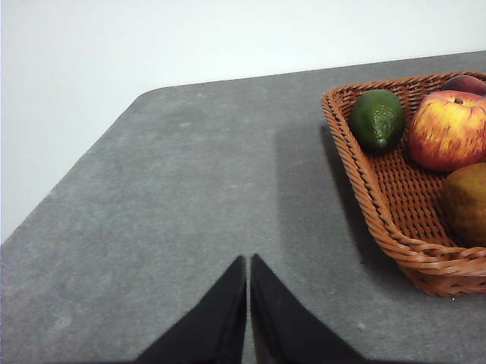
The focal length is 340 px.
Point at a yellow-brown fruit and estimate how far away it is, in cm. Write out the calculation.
Position in the image: (465, 203)
Opposite edges: (463, 167), (463, 243)
Apparent size = 243 − 167 = 76 px
Actual size ≈ 5.7 cm
Distance from the camera = focal length × actual size / apparent size = 340 × 5.7 / 76 = 25.5 cm
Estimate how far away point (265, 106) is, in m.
0.572
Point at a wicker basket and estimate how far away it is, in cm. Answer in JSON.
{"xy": [380, 197], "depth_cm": 24.0}
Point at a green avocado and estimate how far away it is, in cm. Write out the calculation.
Position in the image: (377, 118)
Opposite edges: (377, 89), (377, 154)
Apparent size = 154 − 89 = 65 px
Actual size ≈ 7.3 cm
Distance from the camera = focal length × actual size / apparent size = 340 × 7.3 / 65 = 38.2 cm
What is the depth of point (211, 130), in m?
0.514
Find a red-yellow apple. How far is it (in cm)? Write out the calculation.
Position in the image: (448, 129)
Opposite edges: (446, 89), (446, 171)
Apparent size = 171 − 89 = 82 px
Actual size ≈ 7.6 cm
Distance from the camera = focal length × actual size / apparent size = 340 × 7.6 / 82 = 31.5 cm
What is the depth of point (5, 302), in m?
0.280
